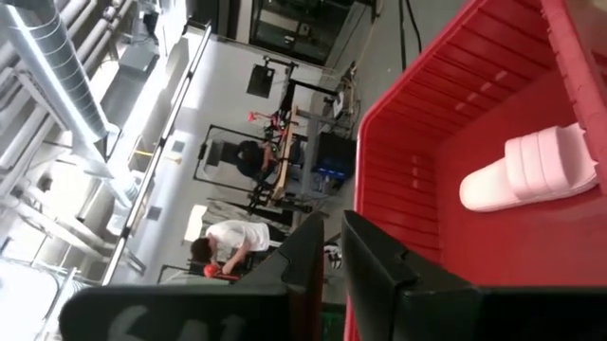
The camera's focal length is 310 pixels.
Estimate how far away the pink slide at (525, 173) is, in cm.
47.2
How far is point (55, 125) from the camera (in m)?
2.846
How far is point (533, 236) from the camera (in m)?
0.477
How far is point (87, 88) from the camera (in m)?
2.428
